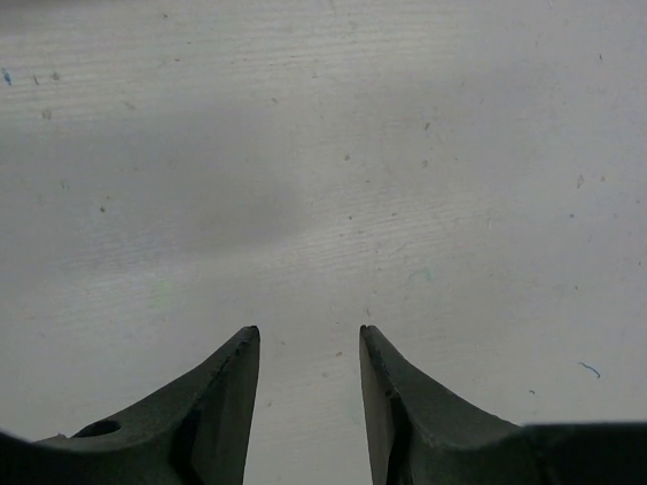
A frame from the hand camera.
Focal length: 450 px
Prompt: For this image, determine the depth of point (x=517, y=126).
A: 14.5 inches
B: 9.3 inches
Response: B

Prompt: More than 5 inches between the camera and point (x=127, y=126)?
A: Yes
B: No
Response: A

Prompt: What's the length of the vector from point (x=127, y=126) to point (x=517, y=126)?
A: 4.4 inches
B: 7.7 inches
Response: B

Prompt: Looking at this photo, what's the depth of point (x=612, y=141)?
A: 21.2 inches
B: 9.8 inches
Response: B

